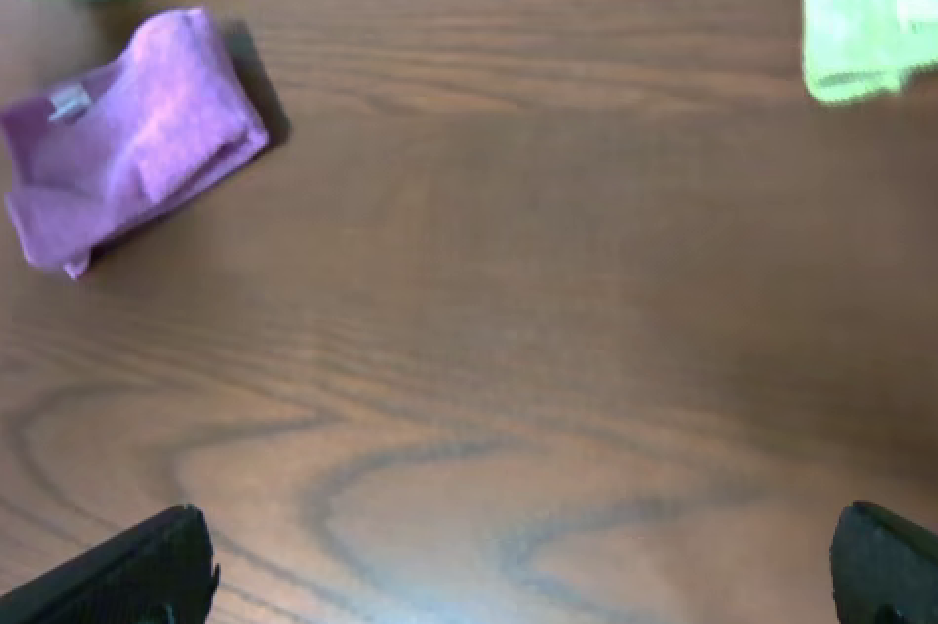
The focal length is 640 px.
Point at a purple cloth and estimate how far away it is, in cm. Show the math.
Position in the image: (119, 156)
Endpoints: (9, 212), (234, 73)
Apparent span = sqrt((234 - 9)^2 + (212 - 73)^2) = 264 px
Actual span: about 16.2 cm
Depth = focal length * actual span / apparent span = 640 * 16.2 / 264 = 39.3 cm
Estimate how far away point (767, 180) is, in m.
0.295
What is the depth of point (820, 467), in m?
0.246
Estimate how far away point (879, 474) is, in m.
0.240
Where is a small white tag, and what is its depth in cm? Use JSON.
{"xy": [72, 99], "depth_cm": 40.5}
